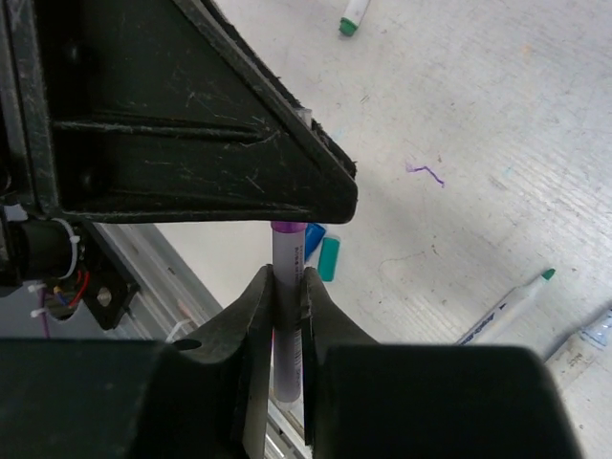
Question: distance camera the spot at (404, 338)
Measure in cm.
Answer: 24.9 cm

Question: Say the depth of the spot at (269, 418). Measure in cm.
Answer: 31.7 cm

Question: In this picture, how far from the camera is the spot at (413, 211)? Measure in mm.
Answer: 244 mm

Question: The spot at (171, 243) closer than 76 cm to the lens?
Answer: yep

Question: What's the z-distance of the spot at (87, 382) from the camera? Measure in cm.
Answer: 3.2 cm

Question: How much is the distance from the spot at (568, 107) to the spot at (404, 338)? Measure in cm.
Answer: 16.6 cm

